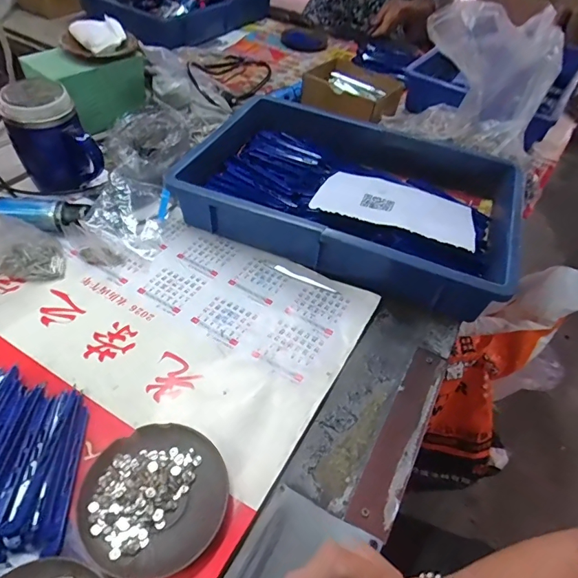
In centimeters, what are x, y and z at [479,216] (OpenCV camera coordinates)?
(28.1, -10.7, 61.7)

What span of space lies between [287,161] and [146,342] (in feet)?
1.168

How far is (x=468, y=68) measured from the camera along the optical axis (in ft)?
1.965

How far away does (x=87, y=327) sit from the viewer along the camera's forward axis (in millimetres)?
453

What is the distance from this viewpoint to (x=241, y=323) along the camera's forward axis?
474 mm

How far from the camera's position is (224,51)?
93.8 cm

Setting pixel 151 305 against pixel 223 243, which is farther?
pixel 223 243

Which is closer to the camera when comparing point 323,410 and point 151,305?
point 323,410

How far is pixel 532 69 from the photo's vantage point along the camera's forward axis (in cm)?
59.7

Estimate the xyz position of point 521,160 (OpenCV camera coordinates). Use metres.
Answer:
(0.359, -0.198, 0.650)

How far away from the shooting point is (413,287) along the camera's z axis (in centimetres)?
47.6

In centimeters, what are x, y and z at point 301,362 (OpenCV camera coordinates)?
(1.3, 7.8, 44.4)

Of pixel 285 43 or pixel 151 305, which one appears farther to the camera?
pixel 285 43

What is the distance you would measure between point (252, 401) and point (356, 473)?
116 millimetres

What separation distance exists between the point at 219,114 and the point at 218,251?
0.972 feet

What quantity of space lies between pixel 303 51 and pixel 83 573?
1093 millimetres

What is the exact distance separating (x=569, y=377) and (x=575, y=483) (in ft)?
0.922

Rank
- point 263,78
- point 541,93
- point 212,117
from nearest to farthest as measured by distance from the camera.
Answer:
point 541,93
point 212,117
point 263,78

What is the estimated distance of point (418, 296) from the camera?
0.481m

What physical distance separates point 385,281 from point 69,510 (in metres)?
0.380

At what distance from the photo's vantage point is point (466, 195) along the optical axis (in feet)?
2.137

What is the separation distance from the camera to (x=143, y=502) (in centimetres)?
33.0

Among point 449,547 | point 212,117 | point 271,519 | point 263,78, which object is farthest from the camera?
point 263,78
